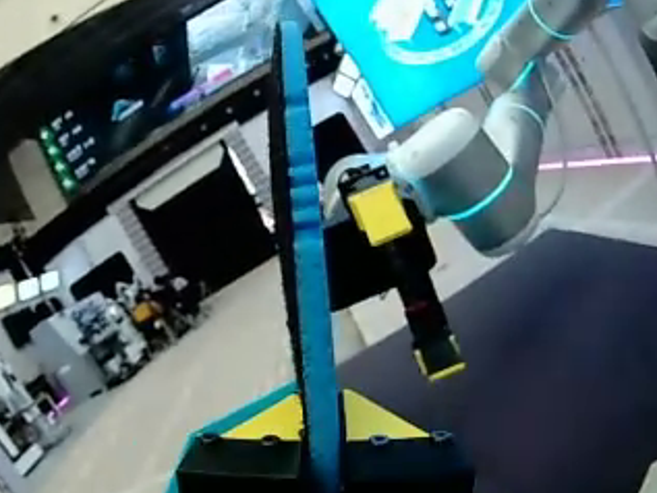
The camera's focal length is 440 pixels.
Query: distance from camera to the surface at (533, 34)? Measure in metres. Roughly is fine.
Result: Maybe 0.53 metres.
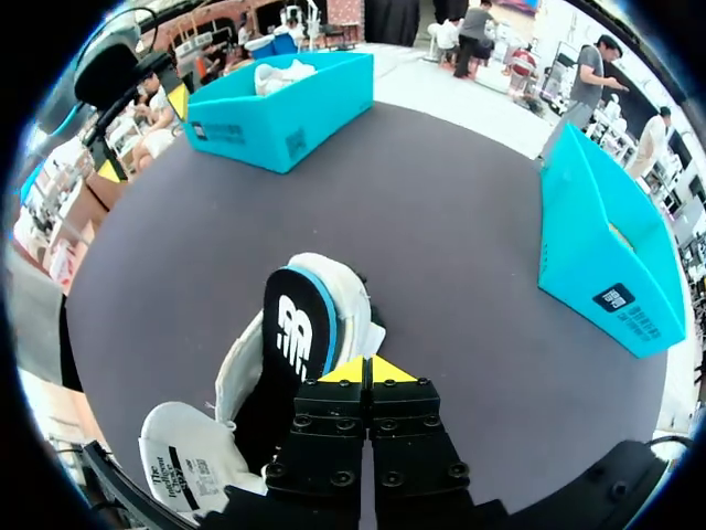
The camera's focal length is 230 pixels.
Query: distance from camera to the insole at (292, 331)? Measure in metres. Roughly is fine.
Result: Maybe 0.14 metres.
